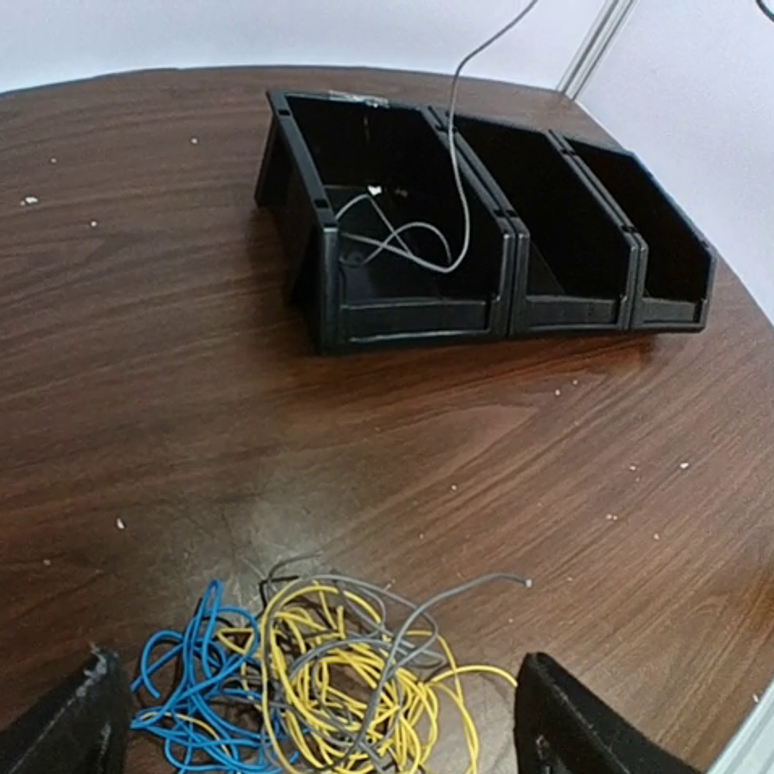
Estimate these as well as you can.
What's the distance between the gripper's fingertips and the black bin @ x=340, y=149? ~359 mm
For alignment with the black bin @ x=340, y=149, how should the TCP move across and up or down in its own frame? 13 mm to the right, 104 mm up
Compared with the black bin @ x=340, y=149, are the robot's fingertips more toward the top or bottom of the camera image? bottom
